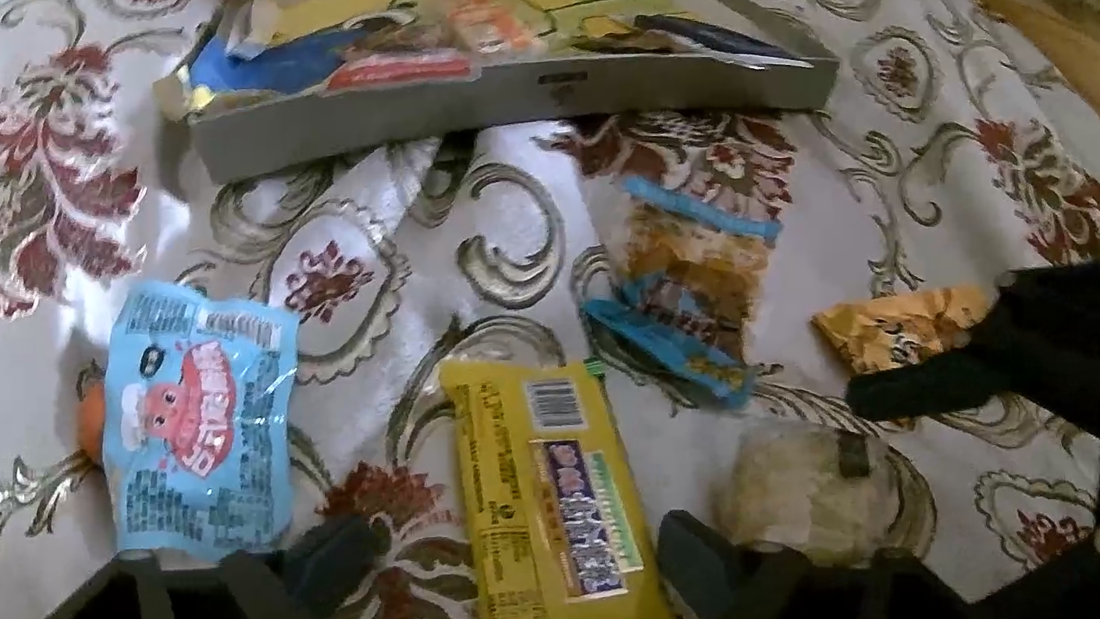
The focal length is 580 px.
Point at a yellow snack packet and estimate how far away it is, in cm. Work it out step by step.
Location: (557, 526)
Opposite edges: (467, 523), (639, 498)
Size in pixels = sqrt((639 - 467)^2 + (523 - 498)^2) = 174 px
Real size: about 5.1 cm
Distance from the camera = focal length * real size / size in pixels = 580 * 5.1 / 174 = 17.0 cm
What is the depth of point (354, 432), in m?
0.178
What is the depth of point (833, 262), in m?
0.242
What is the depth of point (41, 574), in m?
0.123
